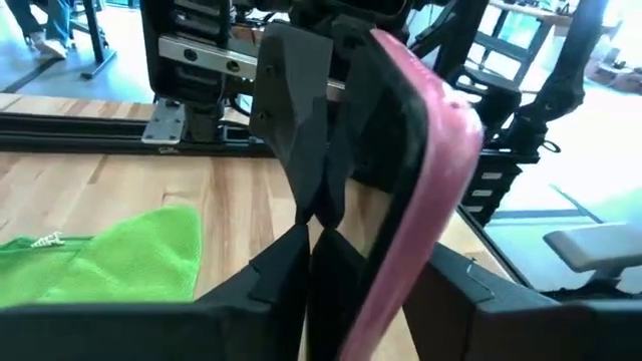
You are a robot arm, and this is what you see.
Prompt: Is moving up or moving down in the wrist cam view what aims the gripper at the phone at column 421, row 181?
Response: Up, as the camera sees it.

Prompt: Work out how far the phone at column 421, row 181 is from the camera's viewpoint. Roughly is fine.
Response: The phone at column 421, row 181 sits about 2 in away.

